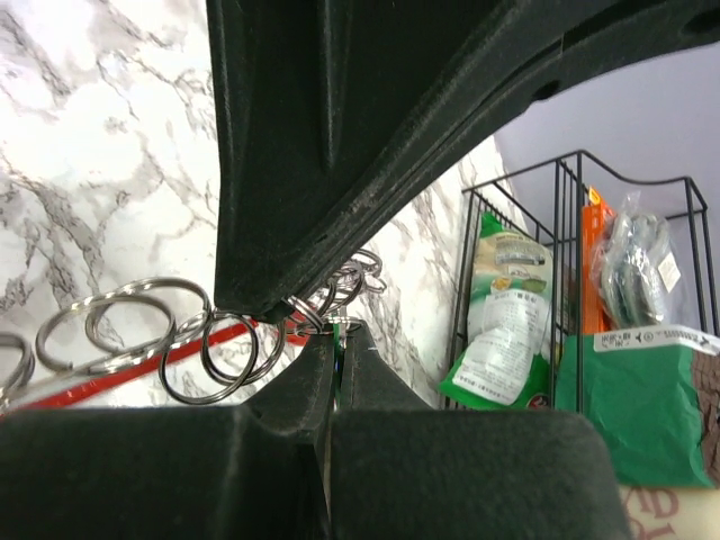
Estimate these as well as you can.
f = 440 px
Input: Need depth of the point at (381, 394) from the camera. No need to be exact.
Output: The camera is 0.09 meters from the point at (381, 394).
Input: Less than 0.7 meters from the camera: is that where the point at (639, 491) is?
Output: Yep.
